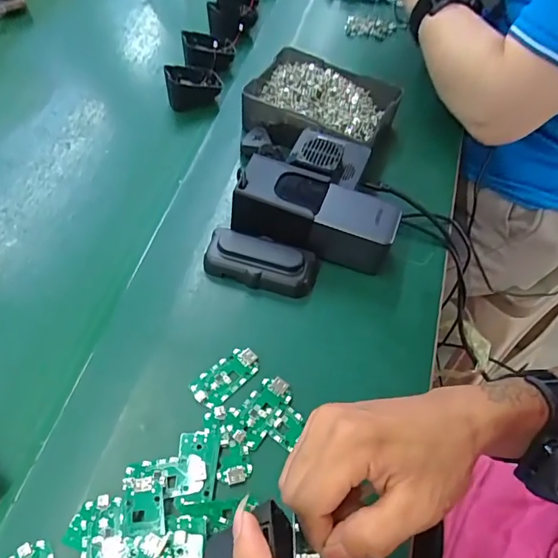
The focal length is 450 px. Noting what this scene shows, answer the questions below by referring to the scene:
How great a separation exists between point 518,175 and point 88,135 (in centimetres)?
55.9

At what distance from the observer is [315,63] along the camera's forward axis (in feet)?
2.000

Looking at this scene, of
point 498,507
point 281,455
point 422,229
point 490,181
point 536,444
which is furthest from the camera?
point 490,181

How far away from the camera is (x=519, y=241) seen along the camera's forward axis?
0.674 metres

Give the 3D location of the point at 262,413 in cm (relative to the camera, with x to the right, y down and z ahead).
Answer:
(-1.4, 11.4, 35.7)

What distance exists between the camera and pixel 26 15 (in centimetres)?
79.7

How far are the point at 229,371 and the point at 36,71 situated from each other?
0.740 metres

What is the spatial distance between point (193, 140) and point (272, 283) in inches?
10.31

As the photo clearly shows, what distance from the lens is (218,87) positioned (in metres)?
0.629

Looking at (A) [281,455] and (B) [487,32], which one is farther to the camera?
(B) [487,32]

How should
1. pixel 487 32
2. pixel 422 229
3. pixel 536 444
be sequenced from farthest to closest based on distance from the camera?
pixel 487 32
pixel 422 229
pixel 536 444

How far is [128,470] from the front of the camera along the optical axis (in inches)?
12.61

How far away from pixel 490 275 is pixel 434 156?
0.257 m

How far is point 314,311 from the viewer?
17.01 inches

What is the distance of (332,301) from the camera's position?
0.438m

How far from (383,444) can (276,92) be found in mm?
477

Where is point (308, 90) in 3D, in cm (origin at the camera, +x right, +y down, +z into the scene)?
(3.2, -21.8, 59.0)

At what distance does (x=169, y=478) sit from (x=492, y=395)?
0.234 metres

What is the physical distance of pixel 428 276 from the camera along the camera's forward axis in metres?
0.470

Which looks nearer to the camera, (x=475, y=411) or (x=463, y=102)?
(x=475, y=411)

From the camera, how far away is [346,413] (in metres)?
0.224

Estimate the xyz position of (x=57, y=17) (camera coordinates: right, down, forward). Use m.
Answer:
(-0.462, -0.524, 1.005)

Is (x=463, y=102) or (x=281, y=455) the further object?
(x=463, y=102)
